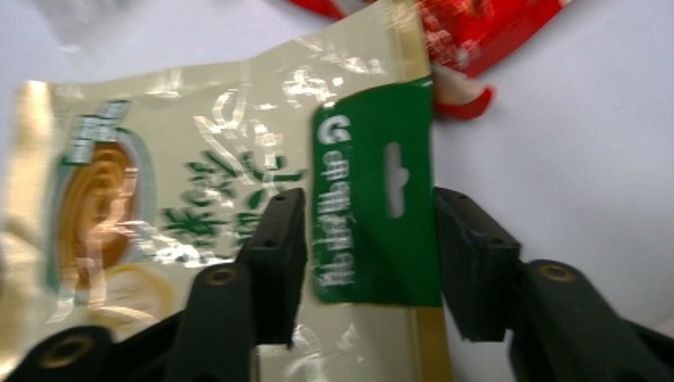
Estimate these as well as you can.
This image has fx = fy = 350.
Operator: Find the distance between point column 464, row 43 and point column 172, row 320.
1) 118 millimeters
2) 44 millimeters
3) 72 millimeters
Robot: 1) 118 millimeters
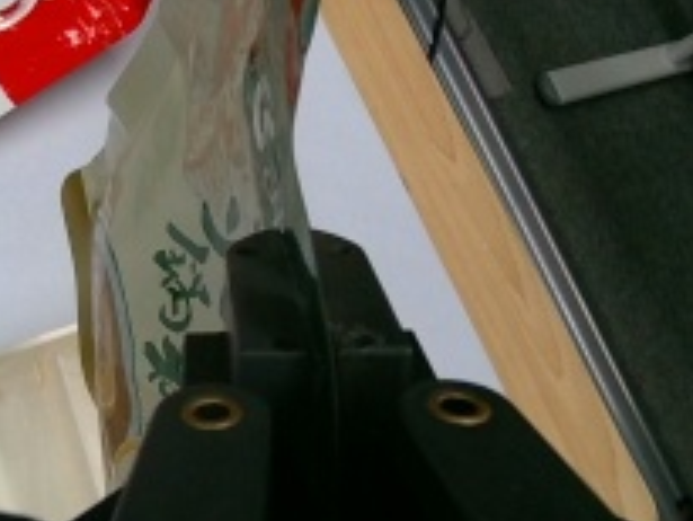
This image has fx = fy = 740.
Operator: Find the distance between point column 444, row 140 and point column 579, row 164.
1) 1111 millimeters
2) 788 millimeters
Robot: 1) 1111 millimeters
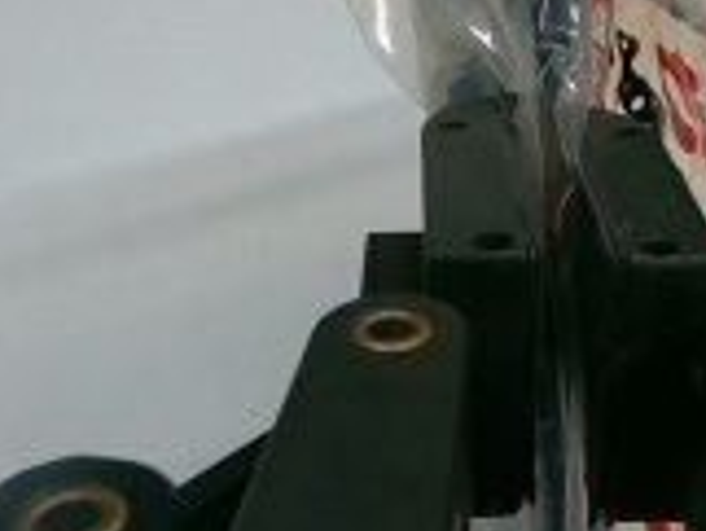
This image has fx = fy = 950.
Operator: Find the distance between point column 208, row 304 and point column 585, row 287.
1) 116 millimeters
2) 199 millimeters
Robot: 2) 199 millimeters
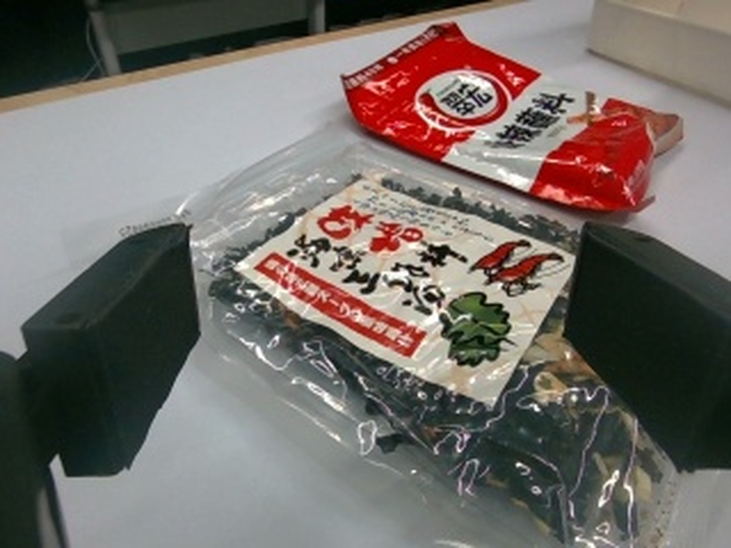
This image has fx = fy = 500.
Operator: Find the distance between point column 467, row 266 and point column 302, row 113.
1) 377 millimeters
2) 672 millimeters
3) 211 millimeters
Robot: 3) 211 millimeters
